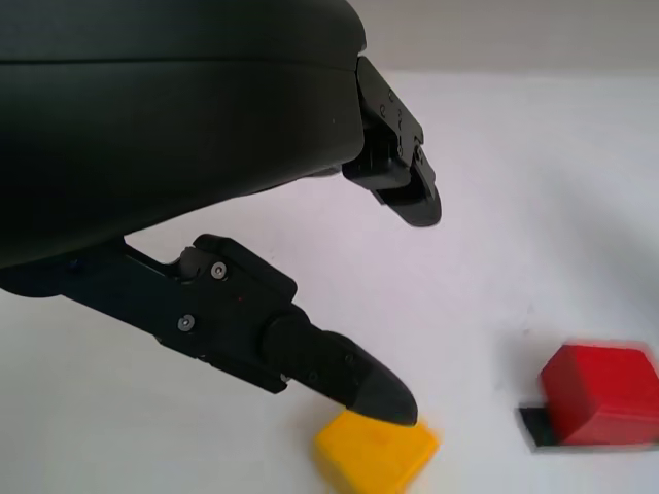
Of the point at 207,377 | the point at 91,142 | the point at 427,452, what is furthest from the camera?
the point at 207,377

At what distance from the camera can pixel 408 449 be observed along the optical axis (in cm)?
19.6

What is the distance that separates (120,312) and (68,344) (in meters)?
0.268

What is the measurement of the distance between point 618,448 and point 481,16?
1.540 ft

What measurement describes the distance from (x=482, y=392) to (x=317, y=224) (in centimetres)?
19.0

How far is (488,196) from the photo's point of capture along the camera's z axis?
389 mm

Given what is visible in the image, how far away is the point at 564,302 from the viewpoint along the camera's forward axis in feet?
1.007

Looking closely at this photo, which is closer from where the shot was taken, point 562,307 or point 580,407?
point 580,407

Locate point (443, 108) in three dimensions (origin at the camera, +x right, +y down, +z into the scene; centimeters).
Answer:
(13.8, -16.3, 48.6)

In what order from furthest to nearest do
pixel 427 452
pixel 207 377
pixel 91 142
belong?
pixel 207 377
pixel 427 452
pixel 91 142

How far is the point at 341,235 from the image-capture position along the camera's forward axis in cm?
35.7

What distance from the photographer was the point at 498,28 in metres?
0.495

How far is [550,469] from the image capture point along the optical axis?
0.749 feet

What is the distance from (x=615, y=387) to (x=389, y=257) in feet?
0.575

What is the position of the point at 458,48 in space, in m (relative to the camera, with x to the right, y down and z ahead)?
(0.167, -0.250, 0.515)

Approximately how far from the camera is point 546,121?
1.522 feet

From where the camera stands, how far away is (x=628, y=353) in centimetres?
22.7

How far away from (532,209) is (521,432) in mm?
212

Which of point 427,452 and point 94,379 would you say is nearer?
point 427,452

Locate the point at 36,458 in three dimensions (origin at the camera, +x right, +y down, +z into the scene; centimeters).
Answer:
(-17.3, 12.7, 23.7)

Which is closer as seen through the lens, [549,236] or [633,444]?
[633,444]

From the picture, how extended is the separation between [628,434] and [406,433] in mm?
128

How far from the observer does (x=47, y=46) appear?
0.150ft
